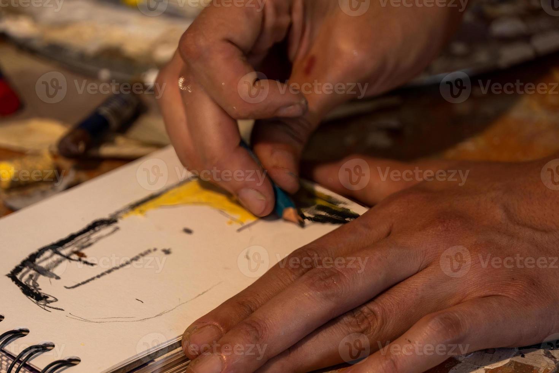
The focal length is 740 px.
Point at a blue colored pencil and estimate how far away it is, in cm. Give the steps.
Position in the image: (280, 198)
Opposite edges: (241, 139), (302, 226)
Span in pixels = √((302 − 241)² + (226 − 139)²) = 106 px
True span ≈ 5.2 cm
Distance = focal length × true span ÷ span in pixels = 740 × 5.2 ÷ 106 = 36.3 cm
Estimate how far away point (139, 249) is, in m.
0.35
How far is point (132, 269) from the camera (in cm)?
33.9
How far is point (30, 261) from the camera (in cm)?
34.5
